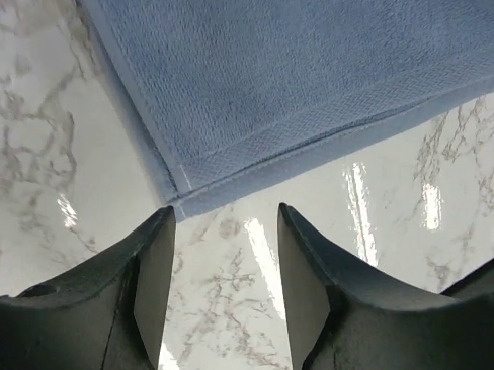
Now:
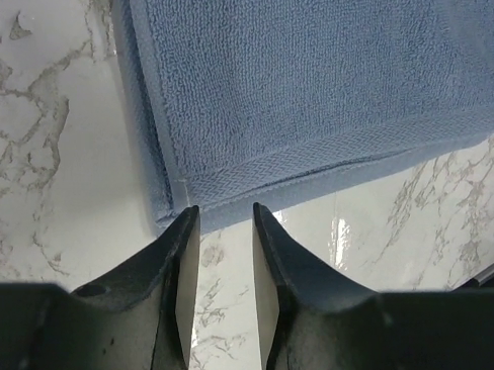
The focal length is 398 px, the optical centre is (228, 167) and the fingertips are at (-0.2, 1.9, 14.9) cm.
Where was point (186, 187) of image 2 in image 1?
[184, 171]
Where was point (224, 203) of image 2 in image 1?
[227, 180]
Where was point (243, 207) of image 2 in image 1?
[246, 182]
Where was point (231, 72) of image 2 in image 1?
[204, 66]
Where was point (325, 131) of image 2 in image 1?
[312, 103]
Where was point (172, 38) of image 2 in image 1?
[141, 49]
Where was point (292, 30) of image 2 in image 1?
[254, 18]
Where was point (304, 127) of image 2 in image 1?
[289, 102]
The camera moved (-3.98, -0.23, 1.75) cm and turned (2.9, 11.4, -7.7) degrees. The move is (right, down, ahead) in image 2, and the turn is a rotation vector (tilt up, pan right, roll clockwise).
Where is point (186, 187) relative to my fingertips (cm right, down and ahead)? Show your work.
In image 1: (184, 171)
Lens distortion: small
With the camera's turn undone = (184, 171) rotated by (-2.9, -11.4, 7.7) degrees = (99, 180)
Parallax in x = 99 - 186 = -87 px
Pixels from centre = 99 - 228 = -129 px
Depth = (focal length * move right - pixels from centre * move ahead) / parallax = (398 * (-3.98) - (-129) * 1.75) / (-87) = (-1584.04 - (-225.75)) / (-87) = -1358.29 / (-87) = 15.6 cm
Right of the camera = (x - centre x) * depth / focal length = (186 - 228) * 15.6 / 398 = -1.6 cm
Down from the camera = (y - centre y) * depth / focal length = (187 - 167) * 15.6 / 398 = 0.8 cm
From the fingertips = (right, down, depth) - fingertips = (-1.6, 0.8, 15.6) - (-0.2, 1.9, 14.9) = (-1.4, -1.1, 0.7) cm
Would the fingertips close on that exact spot? maybe
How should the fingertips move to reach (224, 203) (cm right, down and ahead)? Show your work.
In image 1: (227, 180)
Lens distortion: small
With the camera's turn undone = (227, 180) rotated by (-2.9, -11.4, 7.7) degrees = (144, 195)
Parallax in x = 144 - 224 = -80 px
Pixels from centre = 144 - 228 = -84 px
Depth = (focal length * move right - pixels from centre * move ahead) / parallax = (398 * (-3.98) - (-84) * 1.75) / (-80) = (-1584.04 - (-147)) / (-80) = -1437.04 / (-80) = 18.0 cm
Right of the camera = (x - centre x) * depth / focal length = (224 - 228) * 18.0 / 398 = -0.2 cm
Down from the camera = (y - centre y) * depth / focal length = (203 - 167) * 18.0 / 398 = 1.6 cm
From the fingertips = (right, down, depth) - fingertips = (-0.2, 1.6, 18.0) - (-0.2, 1.9, 14.9) = (0.0, -0.3, 3.1) cm
Would the fingertips close on that exact spot? no
